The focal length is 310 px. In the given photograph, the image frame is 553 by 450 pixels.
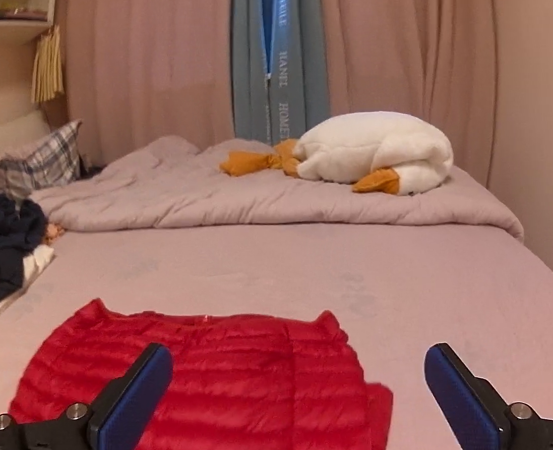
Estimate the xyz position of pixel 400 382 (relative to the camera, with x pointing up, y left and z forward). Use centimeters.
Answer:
(-19.2, -15.2, 32.5)

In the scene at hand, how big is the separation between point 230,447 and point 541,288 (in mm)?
613

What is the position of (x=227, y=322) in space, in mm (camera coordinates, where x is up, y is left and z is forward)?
(-116, 60, 359)

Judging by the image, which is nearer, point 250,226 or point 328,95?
point 250,226

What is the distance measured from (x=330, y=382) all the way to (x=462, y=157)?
1.488 metres

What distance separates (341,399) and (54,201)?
109.2 centimetres

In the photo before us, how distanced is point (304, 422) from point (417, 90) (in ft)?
4.741

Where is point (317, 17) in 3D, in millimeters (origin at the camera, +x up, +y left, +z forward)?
(936, -161, 1159)

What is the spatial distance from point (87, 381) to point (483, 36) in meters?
1.821

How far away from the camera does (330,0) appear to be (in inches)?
43.97

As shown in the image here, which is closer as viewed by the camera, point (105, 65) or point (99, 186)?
point (99, 186)

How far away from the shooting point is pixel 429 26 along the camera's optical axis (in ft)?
3.612

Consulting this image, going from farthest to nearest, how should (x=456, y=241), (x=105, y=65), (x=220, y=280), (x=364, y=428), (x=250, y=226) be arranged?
1. (x=105, y=65)
2. (x=250, y=226)
3. (x=456, y=241)
4. (x=220, y=280)
5. (x=364, y=428)

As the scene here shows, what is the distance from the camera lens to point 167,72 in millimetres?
1374

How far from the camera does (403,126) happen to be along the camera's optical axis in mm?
789

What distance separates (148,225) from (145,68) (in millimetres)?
1020

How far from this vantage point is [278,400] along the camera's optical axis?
0.237m

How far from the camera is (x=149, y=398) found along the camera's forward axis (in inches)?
3.38

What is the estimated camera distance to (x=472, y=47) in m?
1.113

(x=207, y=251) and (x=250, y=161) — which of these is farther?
(x=250, y=161)

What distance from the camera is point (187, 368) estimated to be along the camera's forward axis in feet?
0.896

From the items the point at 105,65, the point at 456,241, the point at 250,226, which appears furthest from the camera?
the point at 105,65

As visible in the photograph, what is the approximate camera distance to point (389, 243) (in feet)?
2.187
